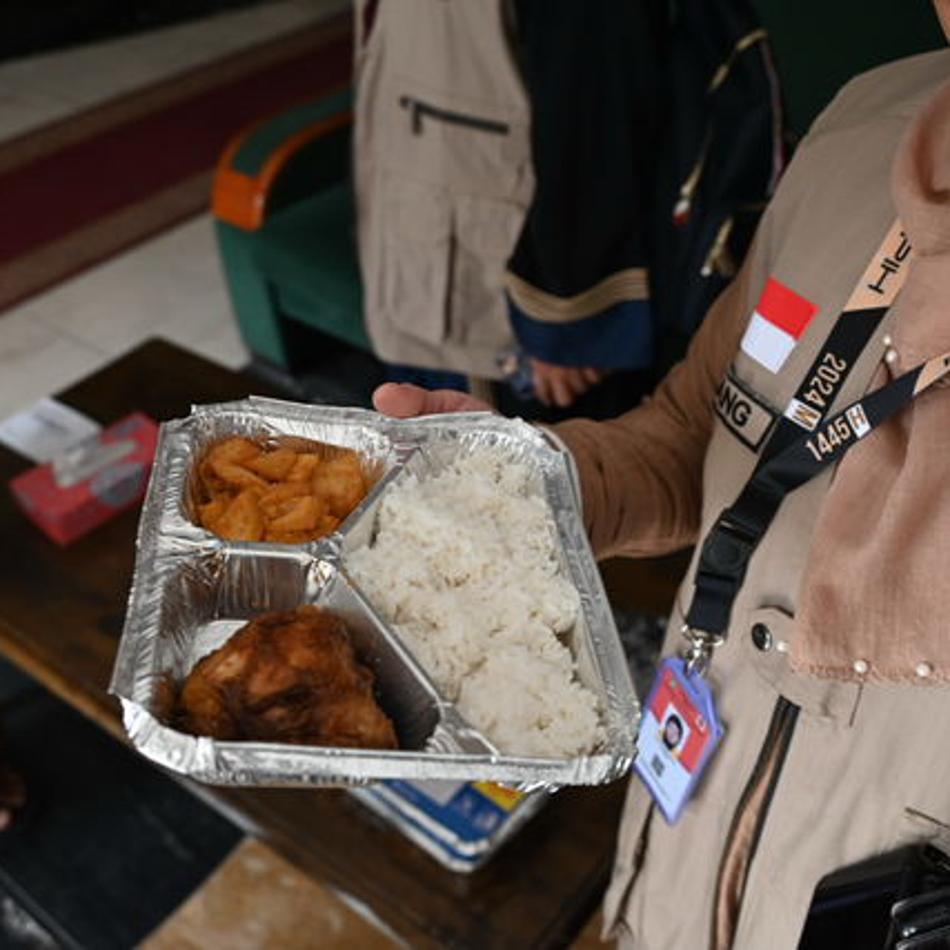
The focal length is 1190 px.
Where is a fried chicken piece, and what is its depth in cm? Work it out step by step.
Pixel: (285, 686)
Endpoints: (183, 684), (370, 693)
Span in the image = √((370 − 183)² + (693 − 684)²) = 187 px
True span ≈ 7.6 cm
Depth = focal length × true span / span in the image = 1190 × 7.6 / 187 = 48.4 cm
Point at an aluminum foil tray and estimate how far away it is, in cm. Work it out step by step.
Pixel: (314, 572)
Endpoints: (136, 563), (626, 666)
Span in the image = √((626 − 136)² + (666 − 563)²) = 501 px
True span ≈ 22.2 cm
Depth = focal length × true span / span in the image = 1190 × 22.2 / 501 = 52.7 cm
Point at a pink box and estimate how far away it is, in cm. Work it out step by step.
Pixel: (90, 479)
Endpoints: (32, 519), (156, 434)
Span in the image = √((156 − 32)² + (519 − 434)²) = 150 px
True span ≈ 12.8 cm
Depth = focal length × true span / span in the image = 1190 × 12.8 / 150 = 101.5 cm
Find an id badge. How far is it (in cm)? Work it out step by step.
Pixel: (675, 737)
Endpoints: (668, 822), (681, 661)
Span in the image = √((681 − 668)² + (822 − 661)²) = 162 px
True span ≈ 8.5 cm
Depth = focal length × true span / span in the image = 1190 × 8.5 / 162 = 62.4 cm
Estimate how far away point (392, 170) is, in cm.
104.8
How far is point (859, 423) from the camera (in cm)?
52.0
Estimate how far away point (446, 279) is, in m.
1.079
